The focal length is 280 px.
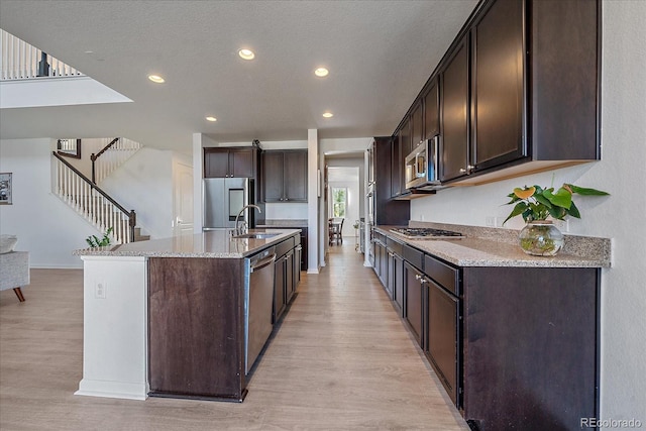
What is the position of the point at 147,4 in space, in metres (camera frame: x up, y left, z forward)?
(1.49, 1.23, 1.98)

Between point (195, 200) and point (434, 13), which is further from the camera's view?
point (195, 200)

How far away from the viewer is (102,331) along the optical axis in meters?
1.73

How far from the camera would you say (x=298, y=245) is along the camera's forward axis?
3637mm

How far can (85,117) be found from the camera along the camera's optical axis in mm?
4387

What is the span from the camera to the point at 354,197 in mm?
12547

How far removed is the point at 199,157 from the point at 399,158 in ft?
11.9

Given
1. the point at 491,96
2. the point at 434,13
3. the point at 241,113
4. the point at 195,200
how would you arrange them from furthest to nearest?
the point at 195,200 → the point at 241,113 → the point at 434,13 → the point at 491,96

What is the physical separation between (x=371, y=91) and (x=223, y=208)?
3.30 m

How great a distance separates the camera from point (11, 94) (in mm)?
3963

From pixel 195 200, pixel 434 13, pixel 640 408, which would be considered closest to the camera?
pixel 640 408

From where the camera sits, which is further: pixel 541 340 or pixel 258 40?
pixel 258 40

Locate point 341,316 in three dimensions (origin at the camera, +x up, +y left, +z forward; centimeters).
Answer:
(-106, -20, 296)

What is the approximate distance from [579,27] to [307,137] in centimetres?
449

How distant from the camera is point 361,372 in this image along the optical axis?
192cm

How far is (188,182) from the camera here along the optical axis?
7.43 meters

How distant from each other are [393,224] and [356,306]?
2008 mm

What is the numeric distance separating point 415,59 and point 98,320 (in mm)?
3216

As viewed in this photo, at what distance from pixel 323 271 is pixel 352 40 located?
3.80 meters

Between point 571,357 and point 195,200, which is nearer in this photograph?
point 571,357

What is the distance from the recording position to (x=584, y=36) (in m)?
1.34

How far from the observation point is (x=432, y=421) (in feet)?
4.92

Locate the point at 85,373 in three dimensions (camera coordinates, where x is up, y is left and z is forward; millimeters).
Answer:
(-985, 1478, 1746)
